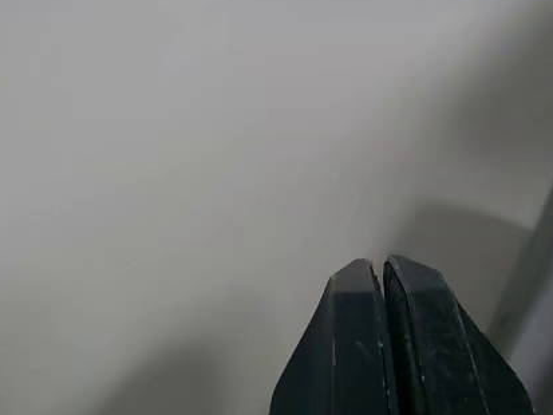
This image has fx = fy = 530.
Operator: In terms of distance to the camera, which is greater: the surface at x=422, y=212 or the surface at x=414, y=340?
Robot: The surface at x=422, y=212, it's more distant.
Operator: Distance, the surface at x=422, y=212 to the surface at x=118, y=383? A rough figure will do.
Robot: About 97 mm.
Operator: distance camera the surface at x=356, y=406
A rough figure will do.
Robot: Estimated at 59 mm.
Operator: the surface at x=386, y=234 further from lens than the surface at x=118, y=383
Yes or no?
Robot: Yes.
